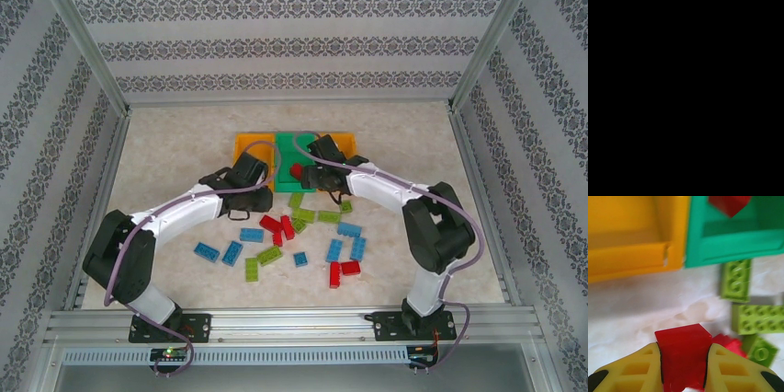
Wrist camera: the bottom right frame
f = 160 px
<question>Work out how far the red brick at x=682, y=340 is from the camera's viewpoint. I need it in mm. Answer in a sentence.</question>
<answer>The red brick at x=682, y=340 sits 90 mm from the camera.</answer>
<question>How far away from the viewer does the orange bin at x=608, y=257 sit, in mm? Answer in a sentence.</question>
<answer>The camera is separated from the orange bin at x=608, y=257 by 119 mm.</answer>
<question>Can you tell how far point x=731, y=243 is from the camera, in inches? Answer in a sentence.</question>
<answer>The range from the camera to point x=731, y=243 is 5.7 in.</answer>
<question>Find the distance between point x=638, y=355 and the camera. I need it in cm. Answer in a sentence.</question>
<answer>Relative to the camera, point x=638, y=355 sits at a depth of 7.7 cm.</answer>
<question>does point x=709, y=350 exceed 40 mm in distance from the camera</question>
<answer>Yes.</answer>
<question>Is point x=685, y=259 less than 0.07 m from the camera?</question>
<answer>No.</answer>
